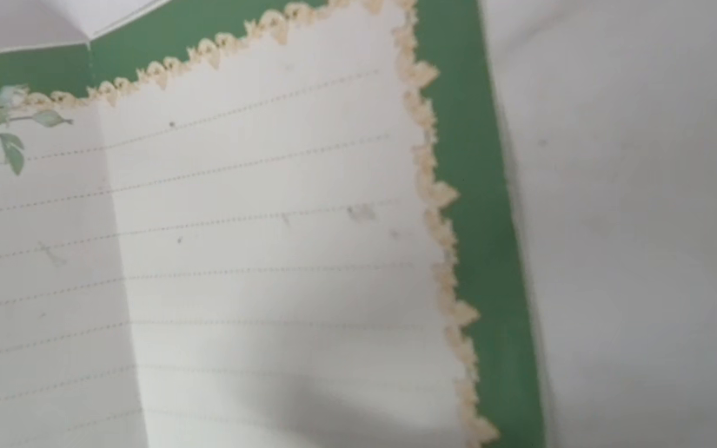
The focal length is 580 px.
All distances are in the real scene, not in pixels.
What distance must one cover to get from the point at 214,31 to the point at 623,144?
0.226 ft

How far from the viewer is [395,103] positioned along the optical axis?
0.090m

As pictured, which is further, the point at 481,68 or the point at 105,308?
the point at 105,308

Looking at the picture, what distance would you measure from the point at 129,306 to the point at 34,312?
0.063ft

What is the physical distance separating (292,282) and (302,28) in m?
0.041

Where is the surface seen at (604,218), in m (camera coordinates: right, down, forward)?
(0.030, -0.001, 0.080)

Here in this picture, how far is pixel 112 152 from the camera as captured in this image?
0.394ft

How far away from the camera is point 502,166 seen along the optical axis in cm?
8.5

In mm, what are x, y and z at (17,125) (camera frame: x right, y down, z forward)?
(-71, -19, 111)

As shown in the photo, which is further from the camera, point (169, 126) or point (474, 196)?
point (169, 126)

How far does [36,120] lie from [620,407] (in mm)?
113

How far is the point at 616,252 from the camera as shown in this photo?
0.264ft

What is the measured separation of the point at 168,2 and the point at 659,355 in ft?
0.316

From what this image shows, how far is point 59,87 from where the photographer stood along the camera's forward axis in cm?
11.5

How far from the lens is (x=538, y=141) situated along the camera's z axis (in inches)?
3.24

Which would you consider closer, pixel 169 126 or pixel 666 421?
pixel 666 421

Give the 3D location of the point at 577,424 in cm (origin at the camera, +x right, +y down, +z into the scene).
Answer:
(2.8, 2.5, 8.6)

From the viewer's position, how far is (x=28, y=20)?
129 mm

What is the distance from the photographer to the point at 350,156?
95 mm

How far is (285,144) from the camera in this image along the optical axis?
100mm
